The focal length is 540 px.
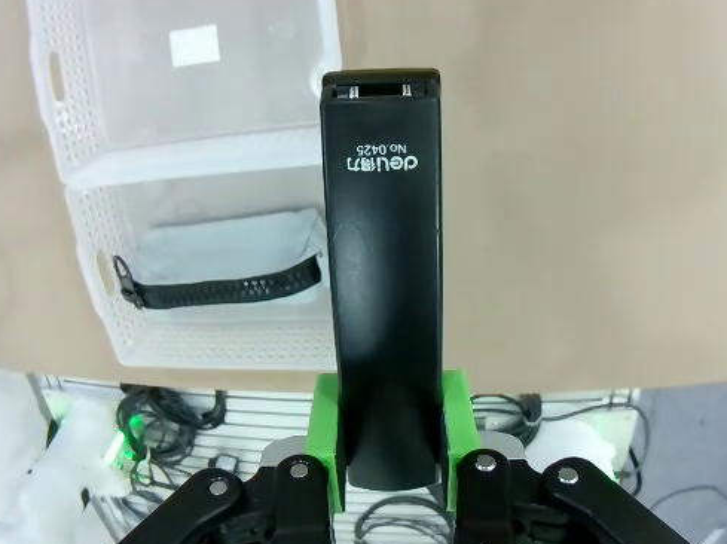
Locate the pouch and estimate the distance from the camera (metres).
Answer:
(231, 253), 0.536 metres

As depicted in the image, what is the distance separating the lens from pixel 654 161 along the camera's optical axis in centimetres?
46.2

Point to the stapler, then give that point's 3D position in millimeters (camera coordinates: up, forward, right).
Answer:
(387,259), at (3, 119, 5)

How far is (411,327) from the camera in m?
0.124

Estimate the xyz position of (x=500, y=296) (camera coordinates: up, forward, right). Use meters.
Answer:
(-0.026, 0.550, 0.142)

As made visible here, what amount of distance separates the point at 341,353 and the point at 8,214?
649 millimetres

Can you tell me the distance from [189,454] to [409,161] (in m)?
0.902

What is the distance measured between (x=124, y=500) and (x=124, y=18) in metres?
0.967

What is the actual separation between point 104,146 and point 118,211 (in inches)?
2.93

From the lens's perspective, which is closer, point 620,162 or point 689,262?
point 620,162

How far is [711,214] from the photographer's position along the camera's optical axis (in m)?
0.475

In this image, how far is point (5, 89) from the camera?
0.511 m

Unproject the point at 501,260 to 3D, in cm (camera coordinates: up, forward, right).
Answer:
(1.1, 53.1, 13.9)

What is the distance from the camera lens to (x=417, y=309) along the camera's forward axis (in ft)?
0.402

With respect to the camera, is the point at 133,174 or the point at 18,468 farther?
the point at 18,468

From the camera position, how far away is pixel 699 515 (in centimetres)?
182.7

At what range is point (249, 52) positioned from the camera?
46.6cm

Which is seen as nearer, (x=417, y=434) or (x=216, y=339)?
(x=417, y=434)

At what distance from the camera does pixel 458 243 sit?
52.8cm
